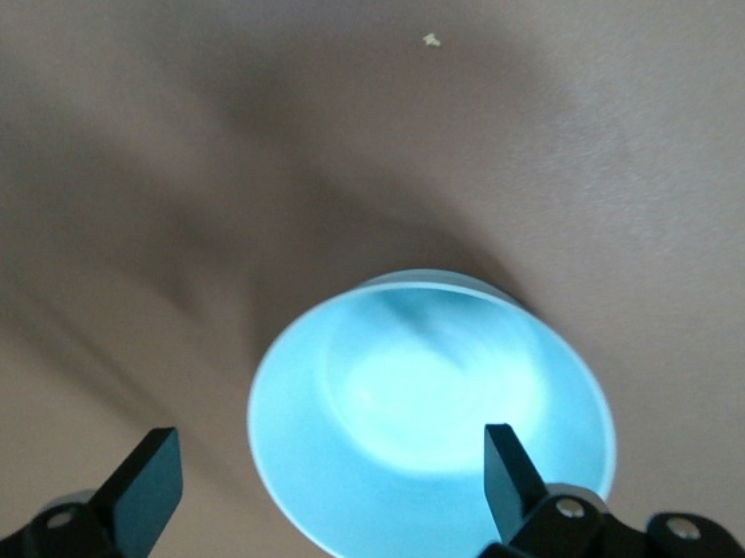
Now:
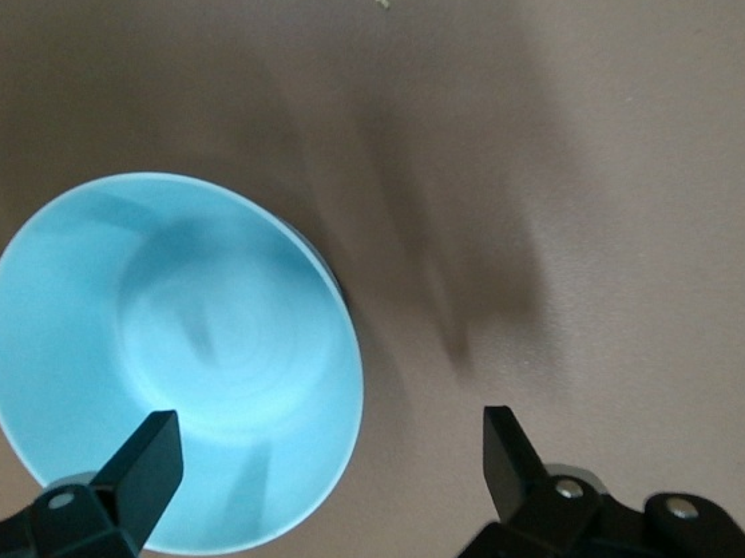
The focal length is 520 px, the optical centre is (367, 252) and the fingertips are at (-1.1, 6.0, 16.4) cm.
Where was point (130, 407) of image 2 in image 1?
[374, 470]
